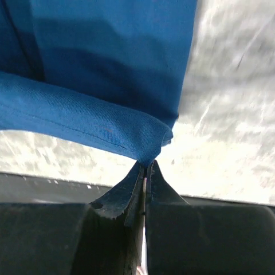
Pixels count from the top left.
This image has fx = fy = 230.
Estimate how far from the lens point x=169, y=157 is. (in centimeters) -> Roughly 24.2cm
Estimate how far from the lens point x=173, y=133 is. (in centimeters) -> Roughly 21.3cm
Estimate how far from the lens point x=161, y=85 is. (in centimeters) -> Roughly 16.4cm
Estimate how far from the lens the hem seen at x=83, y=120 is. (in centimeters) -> Roughly 12.6cm
